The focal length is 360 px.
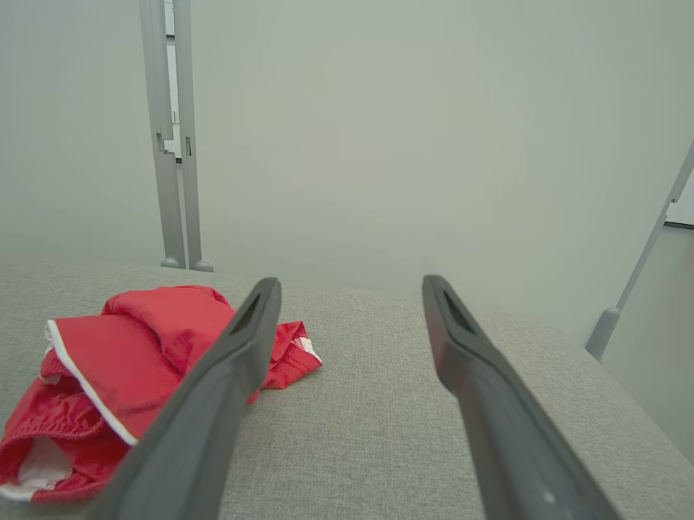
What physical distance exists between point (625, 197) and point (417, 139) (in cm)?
45.0

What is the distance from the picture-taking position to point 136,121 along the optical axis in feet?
2.183

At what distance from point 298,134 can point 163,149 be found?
0.884ft

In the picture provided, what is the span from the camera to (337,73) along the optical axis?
2.088 ft

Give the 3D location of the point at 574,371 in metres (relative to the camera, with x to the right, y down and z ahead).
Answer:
(0.246, 0.121, 0.391)

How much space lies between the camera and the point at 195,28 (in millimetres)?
604

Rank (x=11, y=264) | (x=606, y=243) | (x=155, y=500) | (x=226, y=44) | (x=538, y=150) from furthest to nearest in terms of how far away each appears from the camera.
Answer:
(x=606, y=243) → (x=538, y=150) → (x=226, y=44) → (x=11, y=264) → (x=155, y=500)

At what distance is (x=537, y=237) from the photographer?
768 millimetres

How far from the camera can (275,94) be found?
649 millimetres

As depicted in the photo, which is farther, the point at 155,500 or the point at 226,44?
the point at 226,44

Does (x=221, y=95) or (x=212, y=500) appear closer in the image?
(x=212, y=500)

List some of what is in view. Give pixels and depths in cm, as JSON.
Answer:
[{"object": "slanted metal leg", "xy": [663, 210], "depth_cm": 74.3}]

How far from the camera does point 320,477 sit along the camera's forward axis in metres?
0.233

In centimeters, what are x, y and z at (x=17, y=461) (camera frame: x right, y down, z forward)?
(-18.7, 11.5, 19.0)

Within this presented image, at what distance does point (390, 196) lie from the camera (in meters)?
0.729

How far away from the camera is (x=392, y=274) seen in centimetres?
80.1

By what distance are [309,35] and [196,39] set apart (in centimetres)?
20.0

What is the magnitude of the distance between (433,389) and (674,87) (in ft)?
2.482
